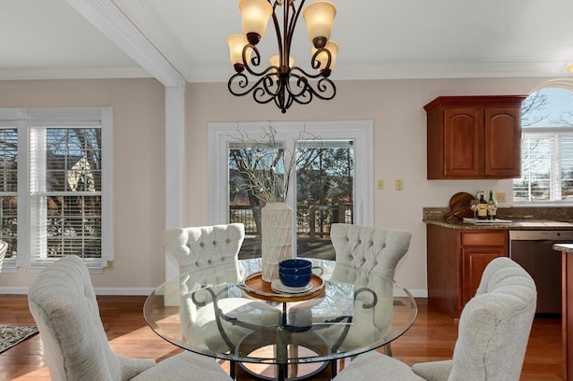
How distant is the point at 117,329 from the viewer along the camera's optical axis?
2.64 meters

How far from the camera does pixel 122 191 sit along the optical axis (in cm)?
352

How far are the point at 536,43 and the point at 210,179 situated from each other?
356 centimetres

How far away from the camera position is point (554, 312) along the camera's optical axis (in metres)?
2.89

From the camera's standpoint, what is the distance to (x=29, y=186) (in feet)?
11.6

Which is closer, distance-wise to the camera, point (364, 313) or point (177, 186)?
point (364, 313)

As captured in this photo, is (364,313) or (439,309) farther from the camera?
(439,309)

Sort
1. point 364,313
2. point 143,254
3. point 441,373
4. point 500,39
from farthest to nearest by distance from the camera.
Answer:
1. point 143,254
2. point 500,39
3. point 364,313
4. point 441,373

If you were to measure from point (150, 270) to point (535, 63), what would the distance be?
15.9 ft

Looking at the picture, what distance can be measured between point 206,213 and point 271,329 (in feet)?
8.21

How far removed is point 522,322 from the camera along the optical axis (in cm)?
79

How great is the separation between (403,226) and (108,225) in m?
3.33

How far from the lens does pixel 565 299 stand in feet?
5.89

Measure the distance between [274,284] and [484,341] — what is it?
88 centimetres

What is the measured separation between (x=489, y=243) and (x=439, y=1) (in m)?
2.07

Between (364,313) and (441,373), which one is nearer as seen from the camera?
(441,373)

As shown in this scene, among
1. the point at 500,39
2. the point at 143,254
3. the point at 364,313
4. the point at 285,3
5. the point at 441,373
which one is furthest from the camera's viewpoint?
the point at 143,254

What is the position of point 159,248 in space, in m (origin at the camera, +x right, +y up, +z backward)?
(-1.46, -0.67, -3.50)

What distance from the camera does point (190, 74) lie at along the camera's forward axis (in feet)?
11.3

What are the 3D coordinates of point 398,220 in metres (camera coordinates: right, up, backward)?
(1.25, -0.34, -3.41)

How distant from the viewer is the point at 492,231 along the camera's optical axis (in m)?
2.78

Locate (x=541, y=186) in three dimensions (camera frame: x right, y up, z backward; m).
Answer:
(2.92, 0.05, -3.51)

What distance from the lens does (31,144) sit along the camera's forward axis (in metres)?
3.55
